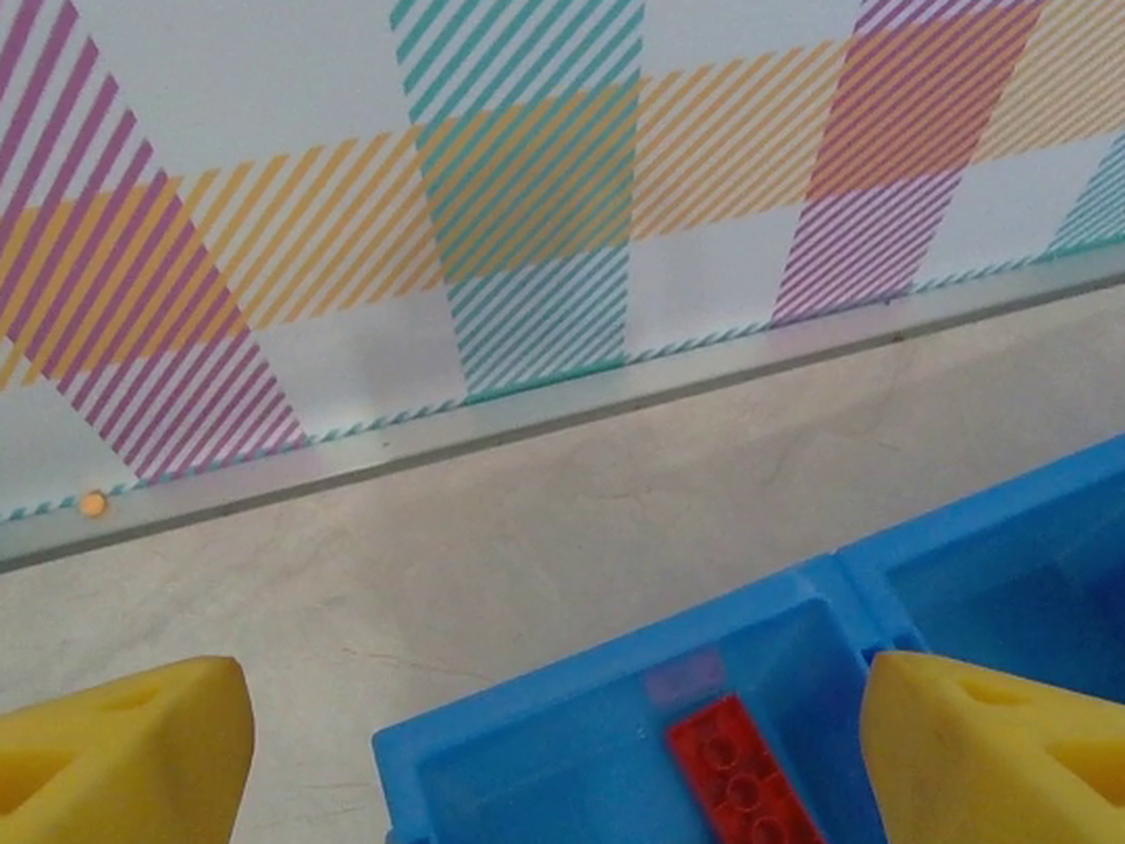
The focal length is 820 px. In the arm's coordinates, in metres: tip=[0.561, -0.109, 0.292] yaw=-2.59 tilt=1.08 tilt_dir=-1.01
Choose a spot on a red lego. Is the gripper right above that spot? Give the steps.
Red lego: at (770, 836)
Going straight down, the gripper lands: below the picture
Gap right in the picture ≈ 0.075 m
Gap up in the picture ≈ 0.016 m
Picture right, in the arm's axes = (cos(yaw), sin(yaw)) = (cos(-2.59), sin(-2.59)) = (-0.852, -0.524)
Picture up, in the arm's axes = (-sin(yaw), cos(yaw)) = (0.524, -0.852)
Move = gap right × picture right + gap up × picture up = 0.075 × (-0.852, -0.524) + 0.016 × (0.524, -0.852) = (-0.056, -0.053) m
Target = tip + move = (0.561, -0.109) + (-0.056, -0.053) = (0.505, -0.162) m
Length of the move = √((-0.056)² + (-0.053)²) = 0.077 m
Lined up (within 0.02 m)? 0.077 ≥ 0.02, so no
